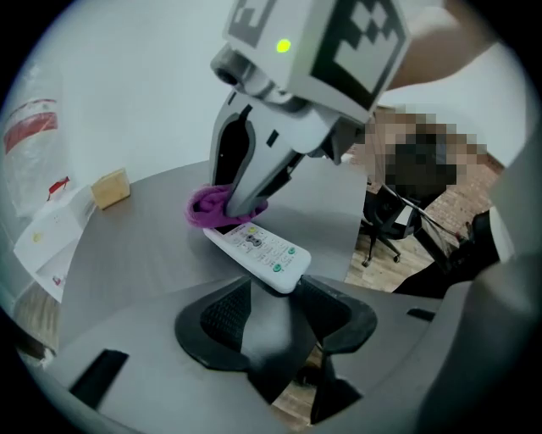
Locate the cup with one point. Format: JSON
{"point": null}
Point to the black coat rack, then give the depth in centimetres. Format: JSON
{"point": null, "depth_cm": null}
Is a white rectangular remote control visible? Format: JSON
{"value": true}
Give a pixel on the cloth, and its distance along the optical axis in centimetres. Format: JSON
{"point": [212, 207], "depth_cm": 12.8}
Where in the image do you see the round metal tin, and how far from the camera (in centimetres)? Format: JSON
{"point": null, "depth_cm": null}
